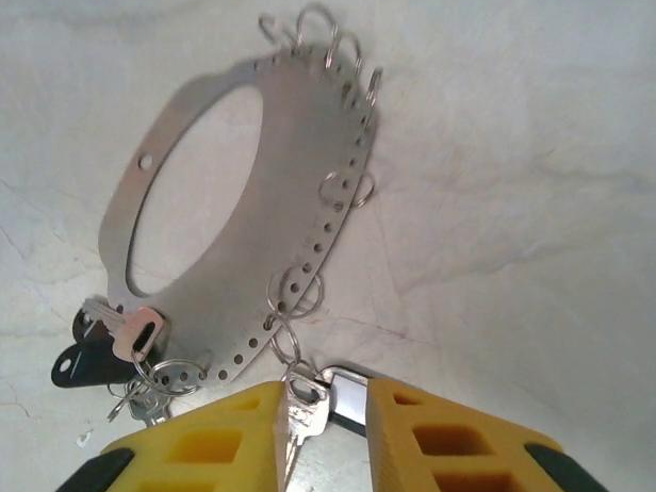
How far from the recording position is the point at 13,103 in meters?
0.252

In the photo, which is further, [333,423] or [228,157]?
[228,157]

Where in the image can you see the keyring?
(308, 213)

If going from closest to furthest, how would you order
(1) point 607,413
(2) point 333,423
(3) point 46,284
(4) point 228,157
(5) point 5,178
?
(1) point 607,413
(2) point 333,423
(4) point 228,157
(3) point 46,284
(5) point 5,178

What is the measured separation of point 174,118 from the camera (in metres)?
0.212

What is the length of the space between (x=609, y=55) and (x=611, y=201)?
0.183 feet

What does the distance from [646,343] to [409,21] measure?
0.153 metres

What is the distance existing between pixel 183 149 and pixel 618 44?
18.8cm

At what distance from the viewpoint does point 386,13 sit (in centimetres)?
18.6

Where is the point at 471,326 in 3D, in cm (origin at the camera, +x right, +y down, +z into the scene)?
(5.3, 3.0, 15.5)

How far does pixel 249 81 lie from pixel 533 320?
16.2 cm

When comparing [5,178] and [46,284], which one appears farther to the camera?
[5,178]

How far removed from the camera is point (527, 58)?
0.165 meters

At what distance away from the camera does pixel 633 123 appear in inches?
5.92

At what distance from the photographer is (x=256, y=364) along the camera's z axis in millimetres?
177

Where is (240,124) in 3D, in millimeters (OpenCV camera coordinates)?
(-42, -58, 200)

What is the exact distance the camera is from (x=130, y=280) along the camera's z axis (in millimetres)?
203

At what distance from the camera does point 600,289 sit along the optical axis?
0.145m
